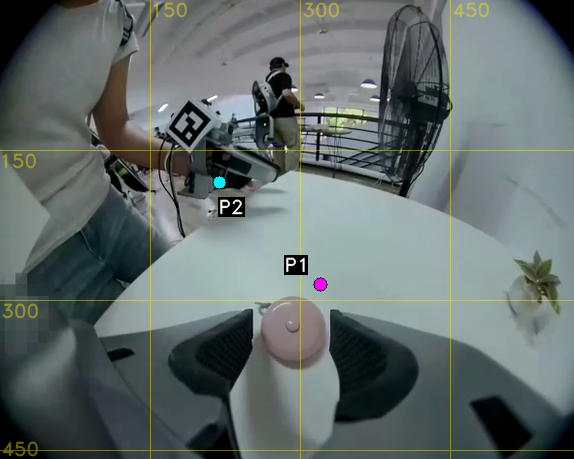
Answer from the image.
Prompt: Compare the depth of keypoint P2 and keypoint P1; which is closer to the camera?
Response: Keypoint P1, I think.

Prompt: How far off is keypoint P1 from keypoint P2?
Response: 23.9 centimeters

